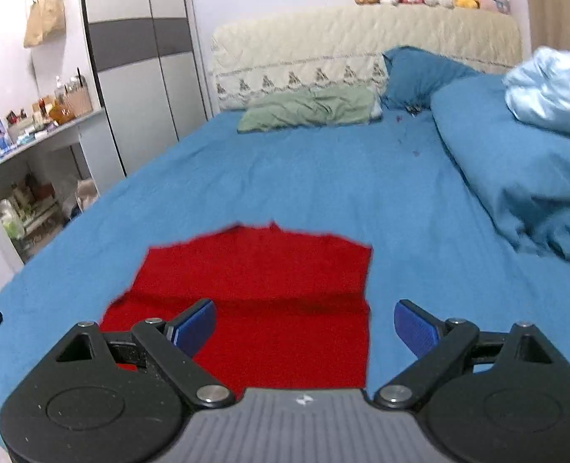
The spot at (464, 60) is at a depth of 118.4 centimetres.
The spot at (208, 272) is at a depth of 54.8 centimetres.
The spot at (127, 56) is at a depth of 119.8 centimetres.
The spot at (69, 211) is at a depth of 120.5 centimetres.
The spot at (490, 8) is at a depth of 102.6 centimetres.
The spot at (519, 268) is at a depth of 38.9 centimetres.
